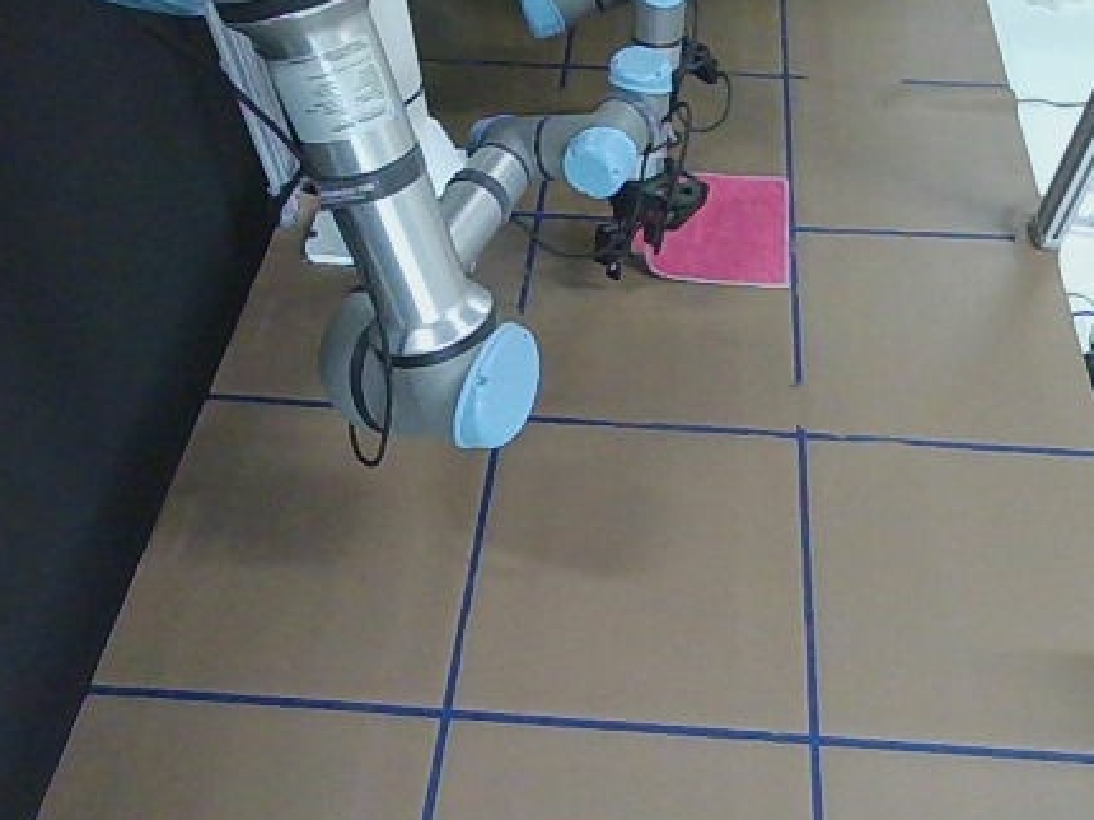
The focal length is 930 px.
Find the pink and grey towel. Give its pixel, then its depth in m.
(739, 233), 1.448 m
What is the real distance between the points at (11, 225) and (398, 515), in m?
0.511
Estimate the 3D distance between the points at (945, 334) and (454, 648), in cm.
80.9
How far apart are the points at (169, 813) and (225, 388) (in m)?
0.561
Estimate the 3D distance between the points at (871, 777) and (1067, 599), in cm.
33.3
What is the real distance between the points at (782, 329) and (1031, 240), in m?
0.432
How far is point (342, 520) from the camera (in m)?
1.159
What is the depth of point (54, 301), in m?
1.057
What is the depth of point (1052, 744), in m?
1.002
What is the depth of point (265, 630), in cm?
107.8
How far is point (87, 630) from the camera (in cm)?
118.8
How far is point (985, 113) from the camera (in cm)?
163.1
